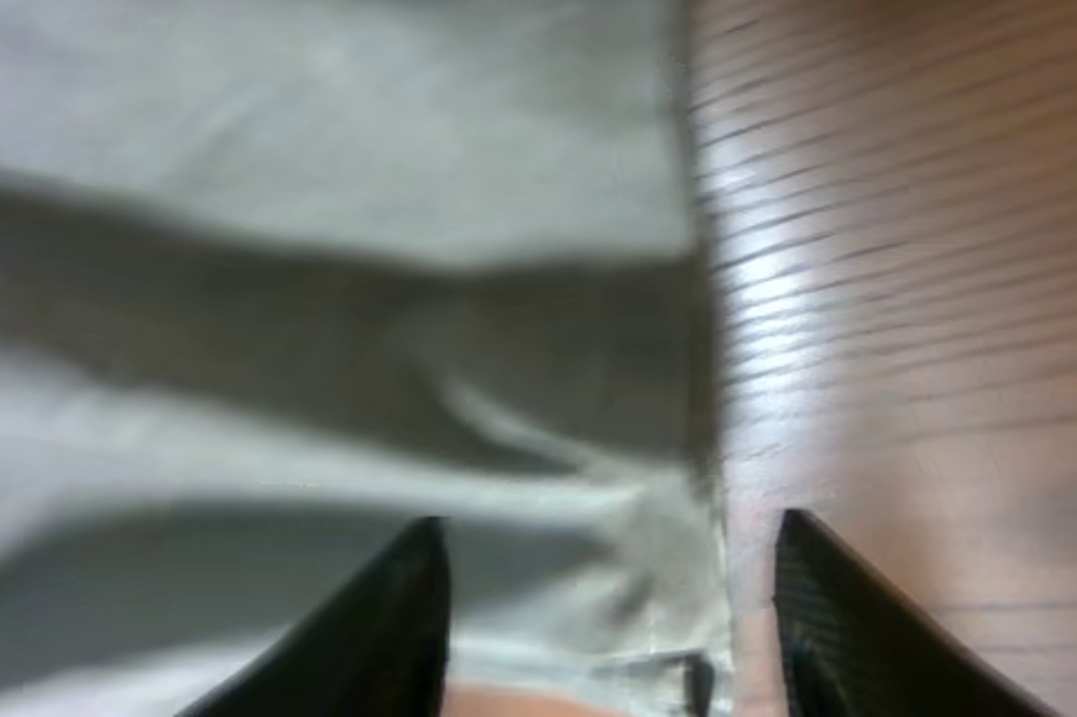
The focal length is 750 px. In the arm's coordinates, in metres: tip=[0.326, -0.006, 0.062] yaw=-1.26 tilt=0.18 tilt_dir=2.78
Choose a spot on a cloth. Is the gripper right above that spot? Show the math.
Cloth: pixel (287, 287)
Spot straight below the gripper: (650, 270)
Gap right in the picture ≈ -0.085 m
Gap up in the picture ≈ -0.012 m
Picture right, in the arm's axes = (cos(yaw), sin(yaw)) = (cos(-1.26), sin(-1.26)) = (0.306, -0.952)
Picture up, in the arm's axes = (-sin(yaw), cos(yaw)) = (0.952, 0.306)
Move = gap right · picture right + gap up · picture up = -0.085 · (0.306, -0.952) + (-0.012) · (0.952, 0.306) = (-0.037, 0.077) m
Goal = tip + move = (0.326, -0.006) + (-0.037, 0.077) = (0.289, 0.071) m
Length of the move = √((-0.037)² + 0.077²) = 0.085 m
Lined up (within 0.02 m)? 0.085 ≥ 0.02, so no
